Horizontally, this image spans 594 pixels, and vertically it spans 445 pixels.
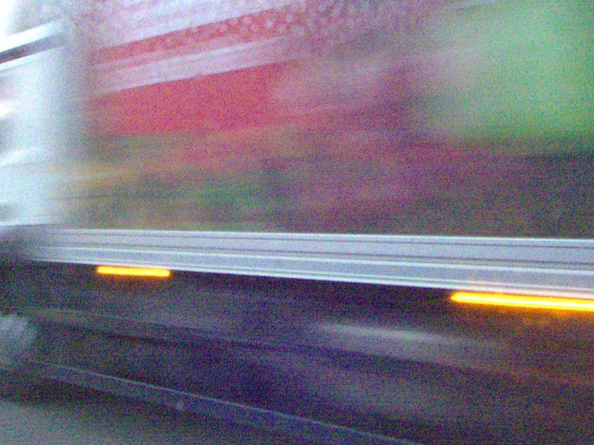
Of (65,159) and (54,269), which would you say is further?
(54,269)

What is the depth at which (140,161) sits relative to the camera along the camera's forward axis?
343 cm

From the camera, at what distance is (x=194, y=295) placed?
3633 mm

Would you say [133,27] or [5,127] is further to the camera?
[5,127]

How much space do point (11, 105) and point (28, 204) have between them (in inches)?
34.4

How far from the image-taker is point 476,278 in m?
2.42

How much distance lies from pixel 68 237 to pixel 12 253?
0.84 metres

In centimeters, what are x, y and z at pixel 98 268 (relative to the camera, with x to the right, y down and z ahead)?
(-139, 31, 372)

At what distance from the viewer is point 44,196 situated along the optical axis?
4190 millimetres

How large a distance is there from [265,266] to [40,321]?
7.30 feet

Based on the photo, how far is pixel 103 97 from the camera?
3.88 m

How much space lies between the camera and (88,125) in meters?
3.96

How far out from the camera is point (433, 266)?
2.53 meters

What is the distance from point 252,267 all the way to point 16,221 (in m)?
2.53

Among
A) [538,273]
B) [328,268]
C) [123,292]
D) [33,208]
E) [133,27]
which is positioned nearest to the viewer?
[538,273]

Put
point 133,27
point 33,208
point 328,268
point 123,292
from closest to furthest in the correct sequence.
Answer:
point 328,268 → point 133,27 → point 123,292 → point 33,208

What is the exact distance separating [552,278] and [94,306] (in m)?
2.88

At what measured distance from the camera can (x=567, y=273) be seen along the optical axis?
88.7 inches

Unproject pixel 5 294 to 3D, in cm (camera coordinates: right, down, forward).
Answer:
(-255, 60, 457)

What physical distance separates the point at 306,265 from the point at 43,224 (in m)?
2.48

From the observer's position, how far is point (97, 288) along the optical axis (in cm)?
380

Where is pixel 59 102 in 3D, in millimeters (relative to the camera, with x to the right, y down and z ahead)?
(-1732, -843, 3826)

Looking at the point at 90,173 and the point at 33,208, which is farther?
the point at 33,208
